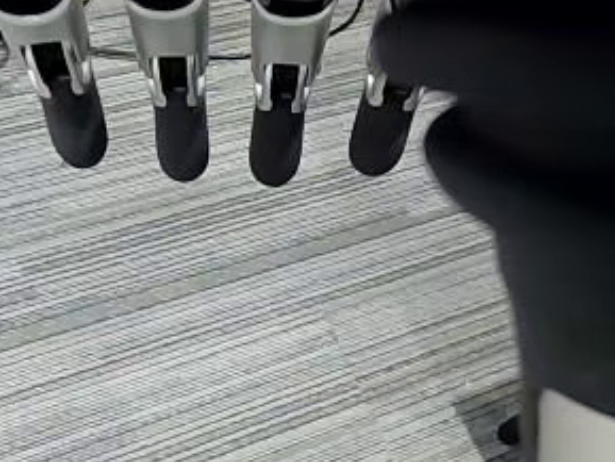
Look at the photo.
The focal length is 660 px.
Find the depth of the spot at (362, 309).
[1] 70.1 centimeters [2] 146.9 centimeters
[1] 70.1 centimeters
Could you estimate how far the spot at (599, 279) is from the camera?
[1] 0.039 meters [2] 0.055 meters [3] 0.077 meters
[3] 0.077 meters
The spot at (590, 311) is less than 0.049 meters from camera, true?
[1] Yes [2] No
[2] No
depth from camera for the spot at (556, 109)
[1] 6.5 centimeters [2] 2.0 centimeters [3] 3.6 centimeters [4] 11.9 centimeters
[1] 6.5 centimeters
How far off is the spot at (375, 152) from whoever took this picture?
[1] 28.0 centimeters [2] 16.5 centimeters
[2] 16.5 centimeters
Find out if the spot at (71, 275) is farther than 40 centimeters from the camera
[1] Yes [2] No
[1] Yes
